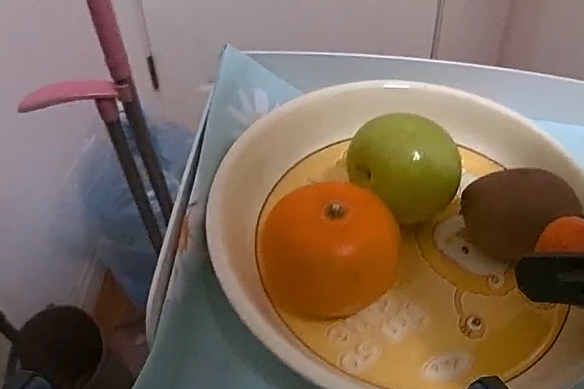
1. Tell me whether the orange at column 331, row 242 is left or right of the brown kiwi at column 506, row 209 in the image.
left
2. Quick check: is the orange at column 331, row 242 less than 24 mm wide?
no
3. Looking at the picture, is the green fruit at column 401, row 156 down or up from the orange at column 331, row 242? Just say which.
up
